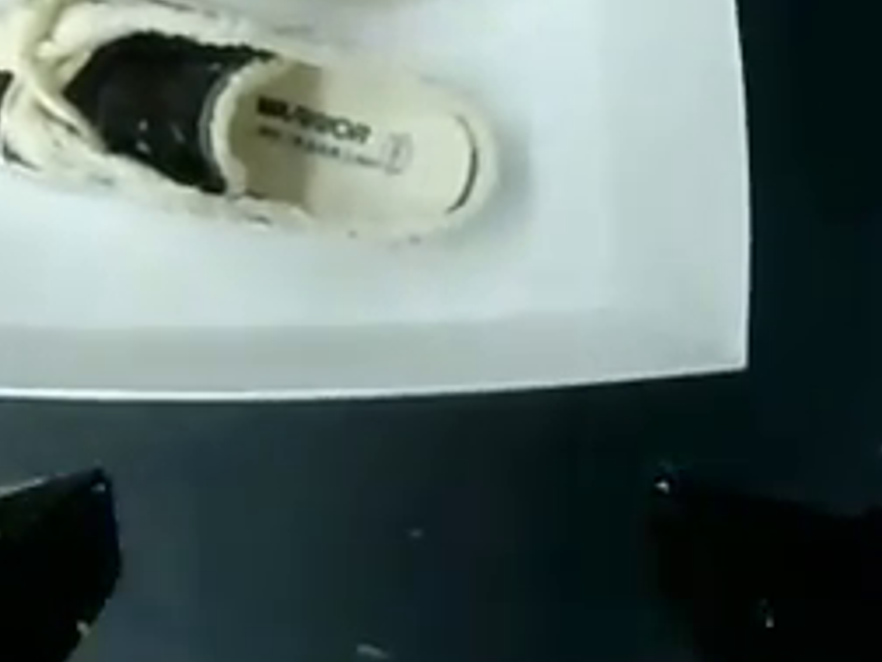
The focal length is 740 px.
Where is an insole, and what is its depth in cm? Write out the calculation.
Position in the image: (351, 145)
Edges: (350, 219), (360, 72)
Size in the image = sqrt((360 - 350)^2 + (219 - 72)^2) = 147 px
Actual size: about 6.4 cm
Distance from the camera = focal length * actual size / size in the image = 740 * 6.4 / 147 = 32.2 cm
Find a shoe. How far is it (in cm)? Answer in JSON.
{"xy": [127, 92], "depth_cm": 27.6}
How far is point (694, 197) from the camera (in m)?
0.241
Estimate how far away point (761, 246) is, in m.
0.346
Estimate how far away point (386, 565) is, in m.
0.346
